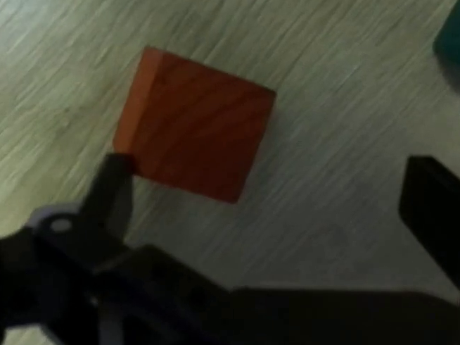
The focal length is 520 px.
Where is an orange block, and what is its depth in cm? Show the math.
Pixel: (200, 124)
Edges: (125, 104), (256, 150)
Span in pixels = √((256 − 125)² + (150 − 104)²) = 139 px
True span ≈ 4.5 cm
Depth = focal length × true span / span in pixels = 520 × 4.5 / 139 = 16.8 cm
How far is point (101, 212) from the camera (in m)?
0.123
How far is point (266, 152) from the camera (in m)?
0.200
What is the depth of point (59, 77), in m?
0.182
